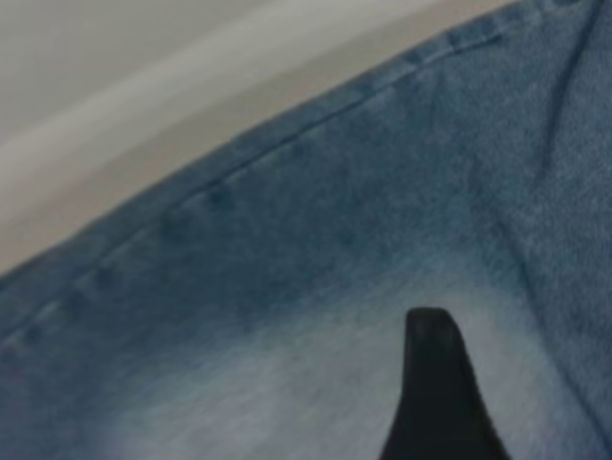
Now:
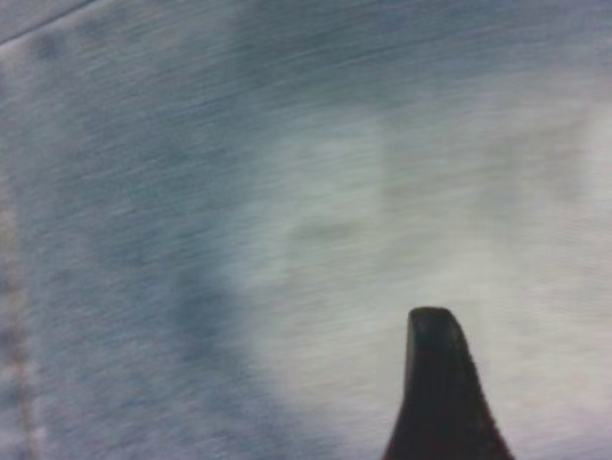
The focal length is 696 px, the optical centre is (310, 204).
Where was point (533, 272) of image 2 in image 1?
out of view
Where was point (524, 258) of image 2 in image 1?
out of view
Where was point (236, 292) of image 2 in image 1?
out of view
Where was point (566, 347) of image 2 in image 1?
out of view
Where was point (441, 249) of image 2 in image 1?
out of view
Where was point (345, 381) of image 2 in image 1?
out of view
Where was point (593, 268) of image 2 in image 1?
out of view
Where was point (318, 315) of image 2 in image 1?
out of view
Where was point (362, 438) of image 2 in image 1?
out of view
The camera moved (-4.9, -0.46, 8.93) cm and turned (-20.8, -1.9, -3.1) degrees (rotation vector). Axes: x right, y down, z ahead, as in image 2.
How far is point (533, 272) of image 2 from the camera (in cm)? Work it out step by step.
In image 1: out of view, so can't triangulate
Depth by eye ≈ 20.1 cm
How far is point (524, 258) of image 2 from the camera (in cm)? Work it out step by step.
In image 1: out of view, so can't triangulate
Depth by eye ≈ 20.1 cm
